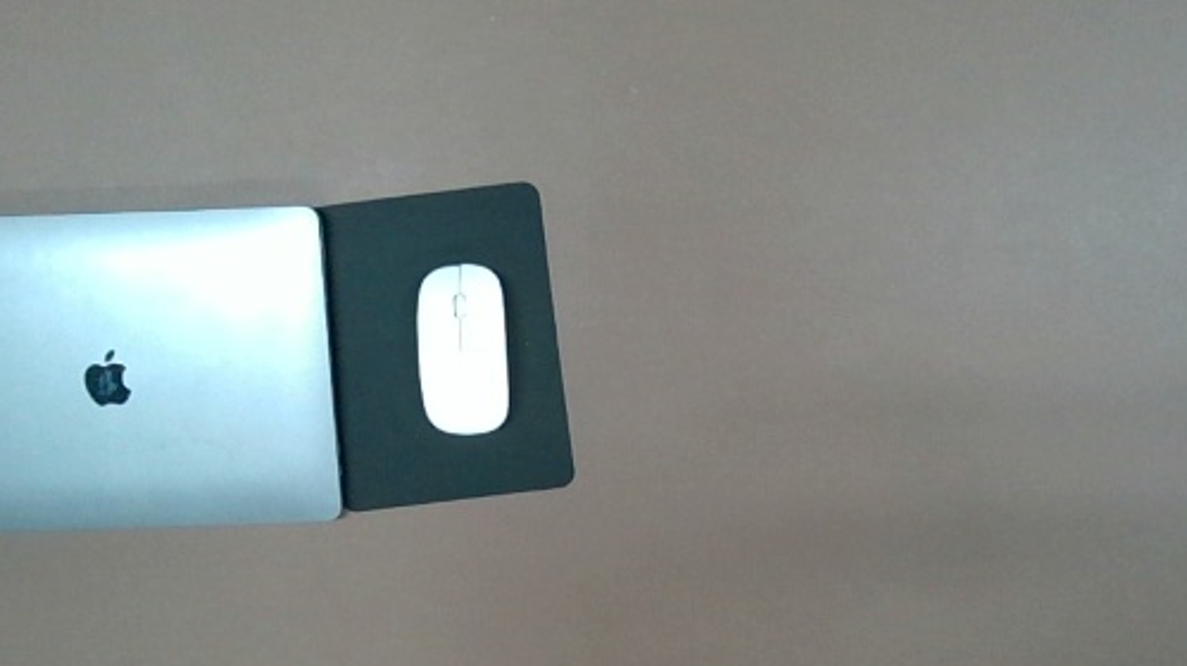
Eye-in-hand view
Tell me the width of the white mouse in the real world. ~6 cm
What is the depth value of the closed silver laptop? ~61 cm
What size is the white mouse along its longest edge? ~11 cm
What is the depth value of the white mouse? ~62 cm
